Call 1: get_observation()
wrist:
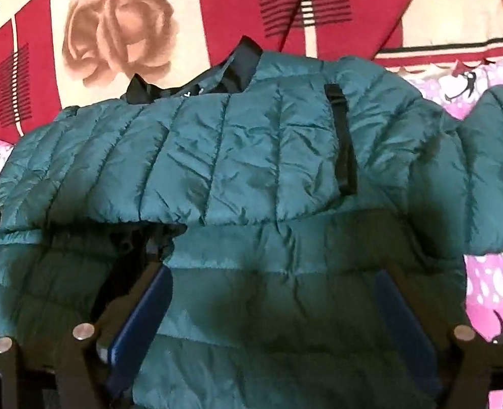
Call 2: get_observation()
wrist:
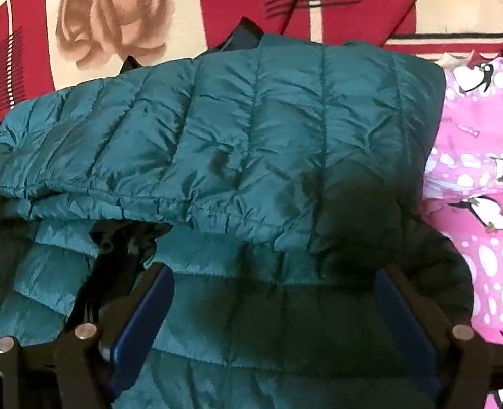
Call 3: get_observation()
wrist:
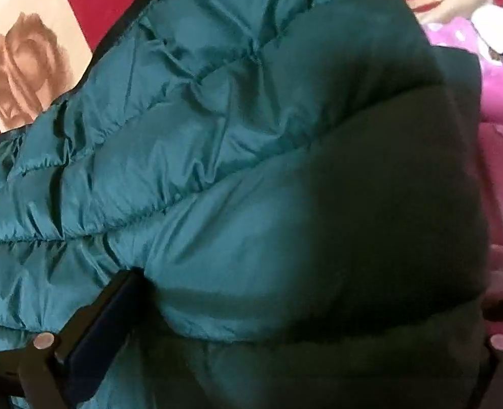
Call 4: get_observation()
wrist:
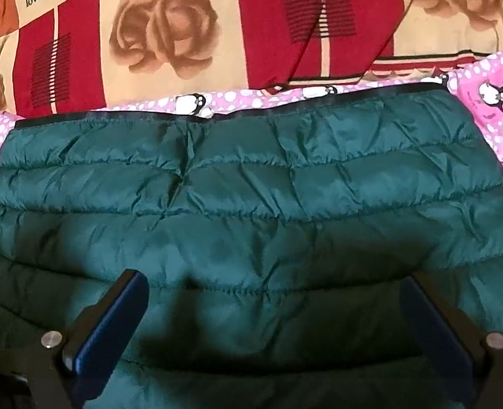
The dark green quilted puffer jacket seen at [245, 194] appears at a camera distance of 0.178 metres.
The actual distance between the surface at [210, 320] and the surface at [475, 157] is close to 0.192 metres.
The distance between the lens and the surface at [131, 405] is 0.121 metres.
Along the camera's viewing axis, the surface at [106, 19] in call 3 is 0.192 metres out.
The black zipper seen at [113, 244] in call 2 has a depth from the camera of 0.192 metres.
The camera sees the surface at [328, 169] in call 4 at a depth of 0.189 metres.
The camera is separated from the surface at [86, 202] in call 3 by 0.111 metres.
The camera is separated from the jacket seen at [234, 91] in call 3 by 0.080 metres.
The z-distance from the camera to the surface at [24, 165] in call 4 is 0.227 metres.
